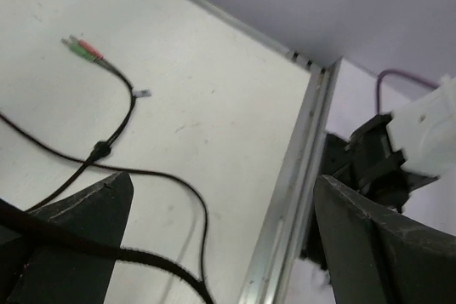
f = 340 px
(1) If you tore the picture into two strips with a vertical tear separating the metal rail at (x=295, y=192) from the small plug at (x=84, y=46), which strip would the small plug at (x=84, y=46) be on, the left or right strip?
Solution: left
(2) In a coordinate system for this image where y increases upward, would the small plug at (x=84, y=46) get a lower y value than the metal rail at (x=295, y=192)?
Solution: no
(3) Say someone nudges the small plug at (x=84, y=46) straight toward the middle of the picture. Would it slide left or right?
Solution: right
